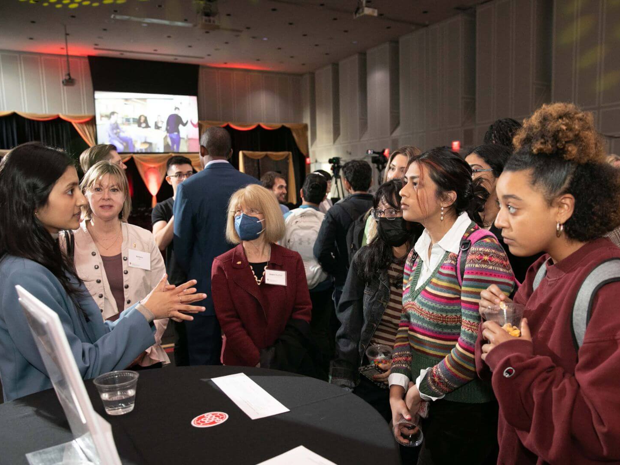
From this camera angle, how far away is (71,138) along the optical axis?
42.9 feet

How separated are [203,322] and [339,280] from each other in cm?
97

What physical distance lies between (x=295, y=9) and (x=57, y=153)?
897 centimetres

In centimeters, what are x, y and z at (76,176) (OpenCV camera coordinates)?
(-81, -20, 165)

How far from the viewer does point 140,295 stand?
7.83ft

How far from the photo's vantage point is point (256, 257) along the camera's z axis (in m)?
2.51

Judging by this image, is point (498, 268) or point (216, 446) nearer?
point (216, 446)

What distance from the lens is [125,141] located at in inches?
527

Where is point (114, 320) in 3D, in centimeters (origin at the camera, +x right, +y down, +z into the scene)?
(-94, 43, 227)

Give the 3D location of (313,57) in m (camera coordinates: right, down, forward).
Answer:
(0.12, -5.16, 13.47)

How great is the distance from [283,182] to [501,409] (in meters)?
4.75

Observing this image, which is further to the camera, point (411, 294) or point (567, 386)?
point (411, 294)

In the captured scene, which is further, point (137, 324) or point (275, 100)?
point (275, 100)

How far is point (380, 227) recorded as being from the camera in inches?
81.9

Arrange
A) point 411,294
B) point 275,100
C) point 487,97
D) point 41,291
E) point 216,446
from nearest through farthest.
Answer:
point 216,446
point 41,291
point 411,294
point 487,97
point 275,100

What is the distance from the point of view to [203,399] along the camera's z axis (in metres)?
1.34

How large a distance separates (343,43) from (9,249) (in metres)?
11.8

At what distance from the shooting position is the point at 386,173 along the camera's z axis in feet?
10.9

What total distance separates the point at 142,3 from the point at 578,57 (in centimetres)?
813

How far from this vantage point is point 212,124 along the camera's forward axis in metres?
14.3

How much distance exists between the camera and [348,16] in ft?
32.4

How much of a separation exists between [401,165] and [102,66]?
12430 millimetres

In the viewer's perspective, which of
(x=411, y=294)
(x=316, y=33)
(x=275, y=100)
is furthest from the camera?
(x=275, y=100)
